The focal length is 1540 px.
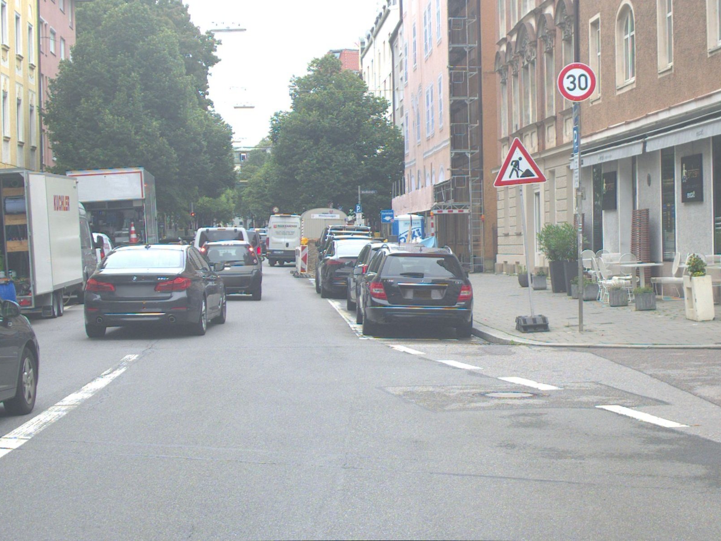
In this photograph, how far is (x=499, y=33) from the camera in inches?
2339

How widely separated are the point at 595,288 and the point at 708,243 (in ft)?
11.7

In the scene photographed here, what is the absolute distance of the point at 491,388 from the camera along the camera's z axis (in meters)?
15.7

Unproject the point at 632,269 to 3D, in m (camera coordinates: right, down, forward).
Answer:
(6.11, -0.01, 34.61)

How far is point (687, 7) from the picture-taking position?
3124 cm

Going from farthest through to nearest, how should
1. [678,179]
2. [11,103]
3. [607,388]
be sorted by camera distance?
[11,103]
[678,179]
[607,388]

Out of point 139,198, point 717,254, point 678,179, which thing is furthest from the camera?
point 139,198

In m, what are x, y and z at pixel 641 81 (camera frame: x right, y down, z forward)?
(6.66, -4.44, 36.57)

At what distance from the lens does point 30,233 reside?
1234 inches

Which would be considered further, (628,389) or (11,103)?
(11,103)

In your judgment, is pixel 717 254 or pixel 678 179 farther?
pixel 678 179

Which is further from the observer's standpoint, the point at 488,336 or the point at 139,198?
the point at 139,198

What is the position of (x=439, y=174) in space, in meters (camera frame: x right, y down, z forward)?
(3.53, -4.27, 69.01)

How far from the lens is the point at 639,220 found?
1444 inches

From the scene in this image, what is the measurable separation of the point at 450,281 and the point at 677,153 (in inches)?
411

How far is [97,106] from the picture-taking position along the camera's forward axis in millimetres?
68562

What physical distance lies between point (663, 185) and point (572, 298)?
323 centimetres

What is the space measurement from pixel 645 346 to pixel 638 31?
1704 centimetres

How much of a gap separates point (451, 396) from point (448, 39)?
1972 inches

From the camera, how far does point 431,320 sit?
2410 cm

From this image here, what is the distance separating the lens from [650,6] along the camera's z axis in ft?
113

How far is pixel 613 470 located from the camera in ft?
33.9

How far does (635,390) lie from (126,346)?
9.35 m
